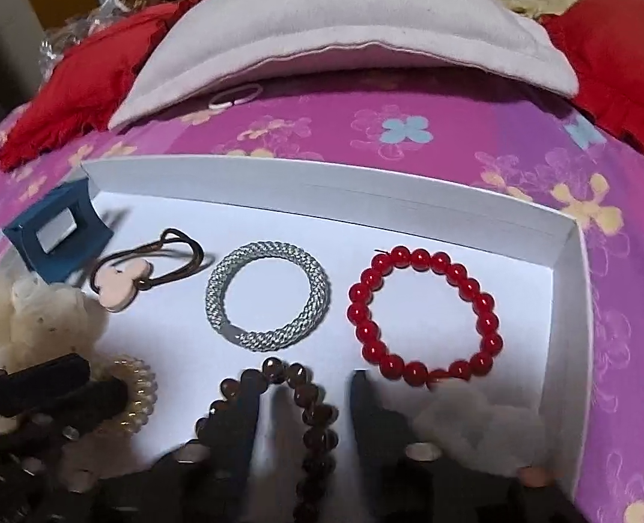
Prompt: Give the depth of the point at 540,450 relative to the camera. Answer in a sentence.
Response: Seen from the camera, the point at 540,450 lies at a depth of 94 mm.

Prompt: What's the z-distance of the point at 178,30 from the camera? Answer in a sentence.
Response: Judging by eye, the point at 178,30 is 301 mm from the camera.

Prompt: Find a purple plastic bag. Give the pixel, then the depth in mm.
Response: No purple plastic bag in view, so I can't say.

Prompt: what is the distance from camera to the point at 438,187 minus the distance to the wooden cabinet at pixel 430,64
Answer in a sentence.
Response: I can't tell, because I don't see any wooden cabinet.

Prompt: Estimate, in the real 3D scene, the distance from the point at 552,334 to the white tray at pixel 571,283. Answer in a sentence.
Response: A string stretched from the point at 552,334 to the white tray at pixel 571,283 would measure 23 mm.

